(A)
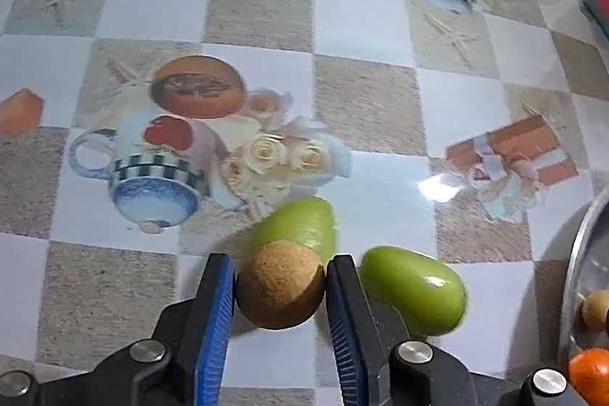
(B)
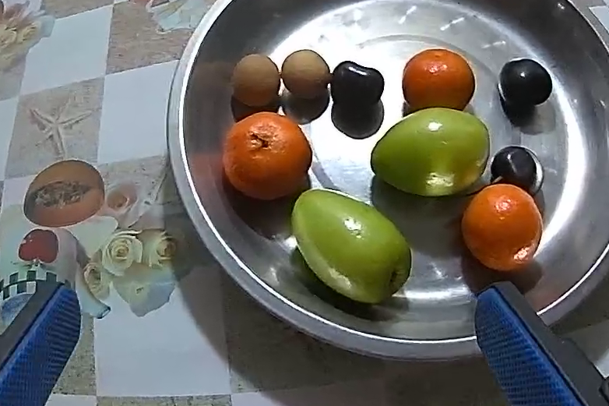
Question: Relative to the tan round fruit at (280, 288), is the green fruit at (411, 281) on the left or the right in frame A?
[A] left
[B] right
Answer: B

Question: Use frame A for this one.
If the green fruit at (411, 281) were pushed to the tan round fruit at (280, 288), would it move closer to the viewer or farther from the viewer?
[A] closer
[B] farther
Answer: A

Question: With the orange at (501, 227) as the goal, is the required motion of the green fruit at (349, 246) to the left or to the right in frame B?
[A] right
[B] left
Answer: A

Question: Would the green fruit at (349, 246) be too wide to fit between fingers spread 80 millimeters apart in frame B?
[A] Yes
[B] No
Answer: B

